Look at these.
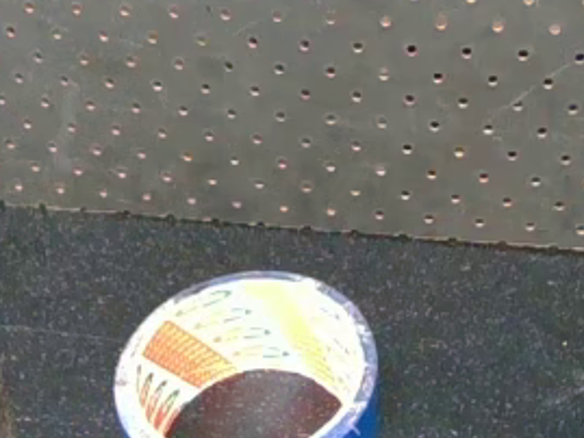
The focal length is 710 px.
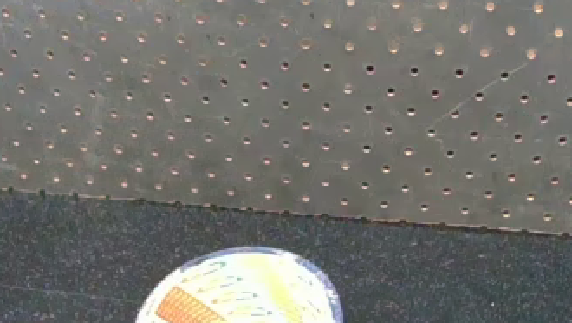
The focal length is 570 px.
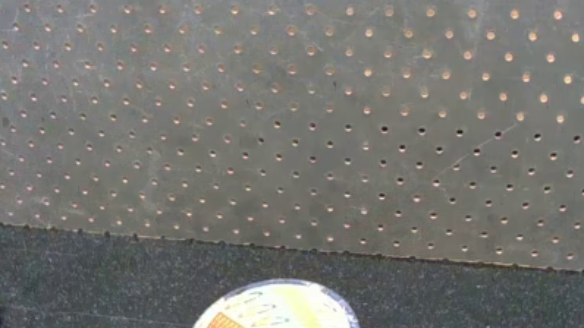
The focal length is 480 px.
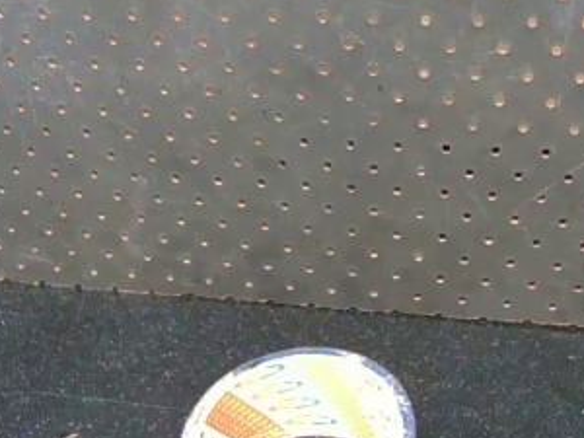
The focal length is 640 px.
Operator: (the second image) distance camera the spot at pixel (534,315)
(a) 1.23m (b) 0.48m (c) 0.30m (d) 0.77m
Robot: c
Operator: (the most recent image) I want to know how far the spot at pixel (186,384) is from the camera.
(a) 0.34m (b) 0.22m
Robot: a
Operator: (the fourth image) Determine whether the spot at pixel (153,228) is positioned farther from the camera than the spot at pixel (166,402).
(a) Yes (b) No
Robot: a
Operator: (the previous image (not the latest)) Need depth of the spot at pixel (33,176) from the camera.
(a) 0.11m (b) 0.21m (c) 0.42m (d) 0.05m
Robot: c
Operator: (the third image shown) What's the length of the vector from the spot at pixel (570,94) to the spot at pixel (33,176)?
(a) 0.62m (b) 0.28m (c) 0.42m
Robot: c
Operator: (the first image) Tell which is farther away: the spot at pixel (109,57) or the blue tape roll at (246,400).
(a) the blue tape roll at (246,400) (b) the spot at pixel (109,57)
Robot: b
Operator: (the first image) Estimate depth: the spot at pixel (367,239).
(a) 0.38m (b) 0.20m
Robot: a
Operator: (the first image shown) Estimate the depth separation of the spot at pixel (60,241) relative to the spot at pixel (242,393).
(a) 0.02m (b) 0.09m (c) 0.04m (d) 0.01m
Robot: b
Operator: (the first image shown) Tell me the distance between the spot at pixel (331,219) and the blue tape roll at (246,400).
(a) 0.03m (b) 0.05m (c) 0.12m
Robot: c
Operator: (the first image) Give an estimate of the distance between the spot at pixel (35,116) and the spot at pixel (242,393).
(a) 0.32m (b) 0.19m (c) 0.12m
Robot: b
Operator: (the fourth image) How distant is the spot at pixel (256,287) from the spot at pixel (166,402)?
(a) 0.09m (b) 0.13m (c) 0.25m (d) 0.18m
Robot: a
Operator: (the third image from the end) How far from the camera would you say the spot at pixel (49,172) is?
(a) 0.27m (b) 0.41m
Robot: b
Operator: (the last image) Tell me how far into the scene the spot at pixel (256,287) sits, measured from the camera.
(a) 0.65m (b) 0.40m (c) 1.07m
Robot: b
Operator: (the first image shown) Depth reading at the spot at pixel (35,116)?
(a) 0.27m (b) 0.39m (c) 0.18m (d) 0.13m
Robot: b
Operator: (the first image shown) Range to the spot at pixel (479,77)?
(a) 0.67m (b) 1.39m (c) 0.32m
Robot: c
